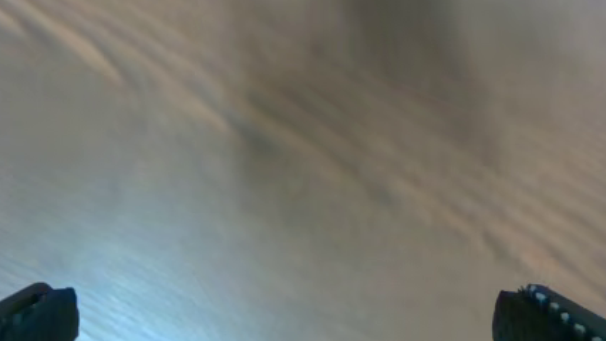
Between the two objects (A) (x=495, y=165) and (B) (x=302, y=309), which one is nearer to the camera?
(B) (x=302, y=309)

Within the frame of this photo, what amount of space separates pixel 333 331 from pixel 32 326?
217 millimetres

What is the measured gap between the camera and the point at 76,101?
25.9 cm

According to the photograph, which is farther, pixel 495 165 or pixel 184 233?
pixel 495 165

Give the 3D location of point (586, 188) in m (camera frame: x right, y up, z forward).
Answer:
(0.186, -0.011, 0.308)

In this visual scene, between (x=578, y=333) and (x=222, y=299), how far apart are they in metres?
0.215

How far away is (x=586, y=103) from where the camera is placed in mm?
313

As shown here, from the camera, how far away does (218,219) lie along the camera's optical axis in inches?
10.55

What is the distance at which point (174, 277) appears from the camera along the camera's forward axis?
26.2cm

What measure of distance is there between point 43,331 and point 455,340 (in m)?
0.257

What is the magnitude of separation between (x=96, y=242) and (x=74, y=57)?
107 millimetres

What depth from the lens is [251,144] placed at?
274 mm

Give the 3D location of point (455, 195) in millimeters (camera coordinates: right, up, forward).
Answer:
(95, -15, 293)

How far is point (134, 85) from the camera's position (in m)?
0.265

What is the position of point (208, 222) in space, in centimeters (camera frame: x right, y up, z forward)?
(-5.5, -3.0, 26.7)

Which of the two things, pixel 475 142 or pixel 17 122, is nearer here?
pixel 17 122

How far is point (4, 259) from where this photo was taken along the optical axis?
0.248 metres

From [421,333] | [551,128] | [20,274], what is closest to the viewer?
[20,274]

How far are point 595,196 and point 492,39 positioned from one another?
4.88 inches

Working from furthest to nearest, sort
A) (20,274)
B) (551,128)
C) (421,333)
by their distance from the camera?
(551,128) > (421,333) > (20,274)

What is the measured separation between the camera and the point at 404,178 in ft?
0.945

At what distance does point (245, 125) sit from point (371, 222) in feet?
0.314

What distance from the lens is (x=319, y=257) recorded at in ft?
0.906
